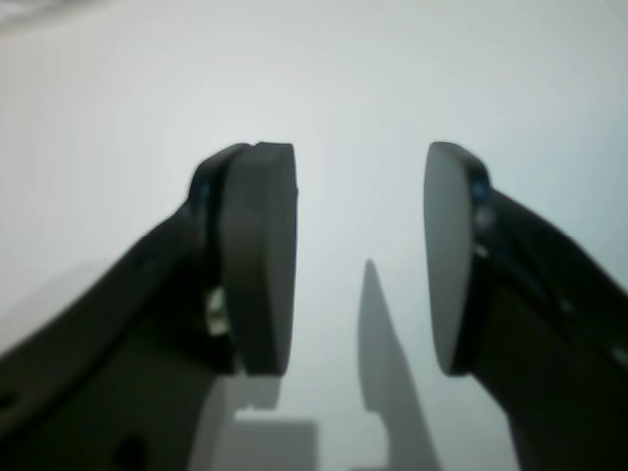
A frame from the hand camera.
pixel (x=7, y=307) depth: 17 centimeters
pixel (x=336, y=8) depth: 19 centimeters
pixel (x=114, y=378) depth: 7 centimeters
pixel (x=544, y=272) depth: 7 centimeters
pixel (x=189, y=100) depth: 18 centimeters
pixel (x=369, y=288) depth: 18 centimeters
